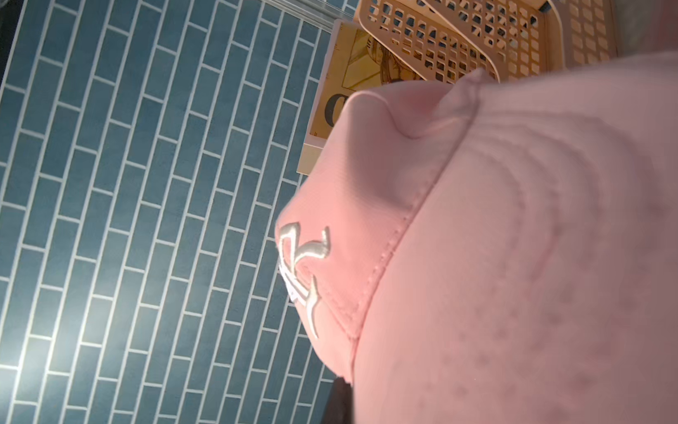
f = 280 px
(1) Tell me the distance from the viewpoint to the spot at pixel (x=175, y=52).
Solution: 22.7 in
(2) how much further back is the spot at pixel (x=321, y=54) compared to the spot at pixel (x=358, y=419)
Solution: 22.3 in
(3) Estimate, in the real 3D scene, the distance from the spot at pixel (x=358, y=419) to the spot at pixel (x=157, y=72).
Solution: 27.0 in
